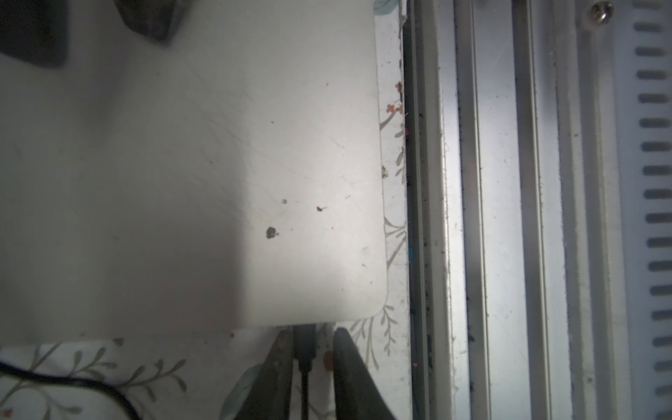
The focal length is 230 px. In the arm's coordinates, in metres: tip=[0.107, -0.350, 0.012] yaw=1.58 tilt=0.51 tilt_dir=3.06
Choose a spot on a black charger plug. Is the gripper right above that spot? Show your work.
Black charger plug: pixel (305, 343)
Spot straight below the gripper: (320, 338)
Error right in the picture ~ -0.006 m
Error up in the picture ~ -0.002 m
Picture right, in the arm's axes = (cos(yaw), sin(yaw)) = (cos(1.58), sin(1.58)) = (-0.009, 1.000)
Picture up, in the arm's axes = (-sin(yaw), cos(yaw)) = (-1.000, -0.009)
Move = error right * picture right + error up * picture up = -0.006 * (-0.009, 1.000) + (-0.002) * (-1.000, -0.009) = (0.002, -0.006) m
New position = tip + move = (0.107, -0.350) + (0.002, -0.006) = (0.109, -0.356) m
Length of the move = sqrt(0.002**2 + (-0.006)**2) = 0.006 m
Lined up (within 0.02 m)? 0.006 < 0.02, so yes
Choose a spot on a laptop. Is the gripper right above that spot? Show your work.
Laptop: pixel (182, 182)
Spot straight below the gripper: (320, 338)
Error right in the picture ~ -0.052 m
Error up in the picture ~ 0.059 m
Picture right, in the arm's axes = (cos(yaw), sin(yaw)) = (cos(1.58), sin(1.58)) = (-0.009, 1.000)
Picture up, in the arm's axes = (-sin(yaw), cos(yaw)) = (-1.000, -0.009)
Move = error right * picture right + error up * picture up = -0.052 * (-0.009, 1.000) + 0.059 * (-1.000, -0.009) = (-0.059, -0.053) m
New position = tip + move = (0.107, -0.350) + (-0.059, -0.053) = (0.048, -0.403) m
Length of the move = sqrt((-0.059)**2 + (-0.053)**2) = 0.079 m
Lined up (within 0.02 m)? 0.079 >= 0.02, so no
